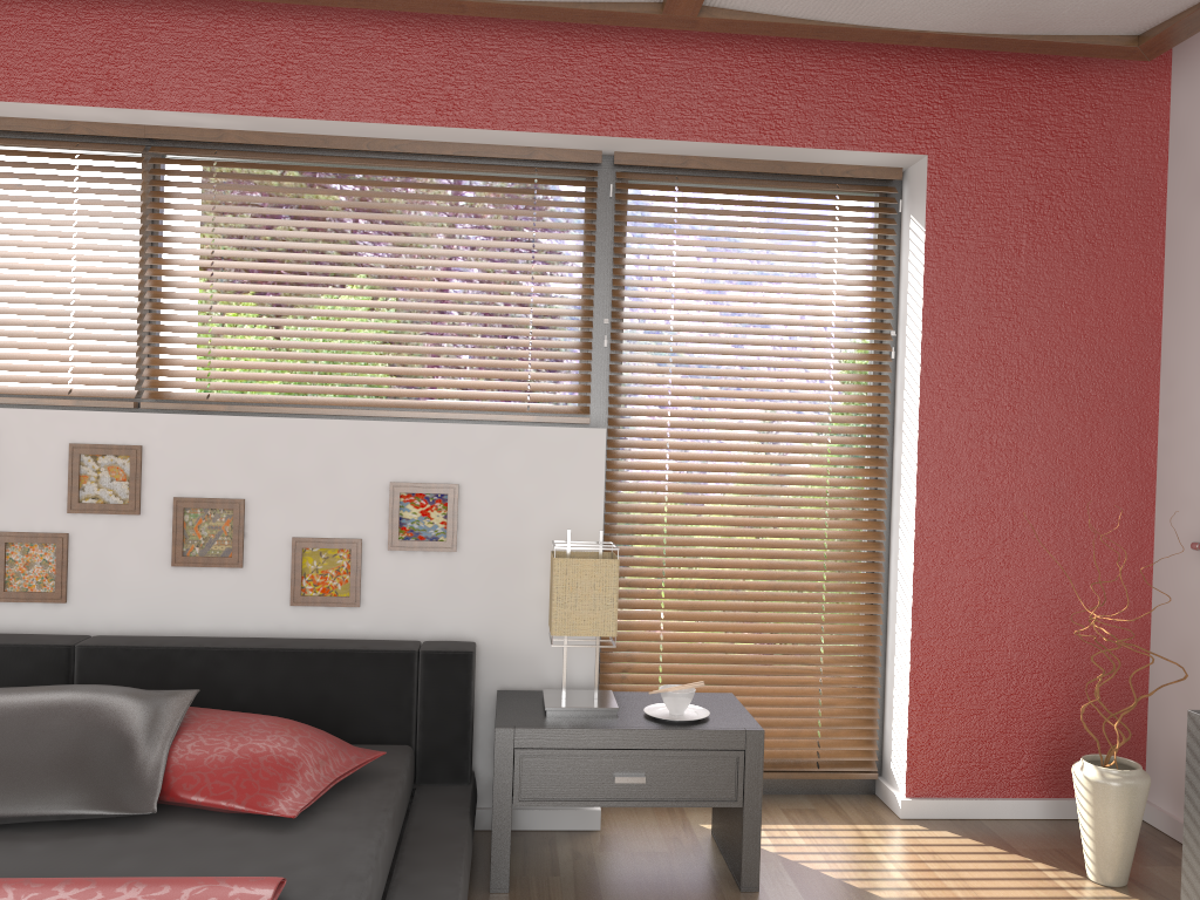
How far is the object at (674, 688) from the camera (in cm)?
280.9
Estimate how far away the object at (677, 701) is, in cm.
282.6
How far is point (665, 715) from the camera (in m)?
2.820
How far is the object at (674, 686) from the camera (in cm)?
283.1
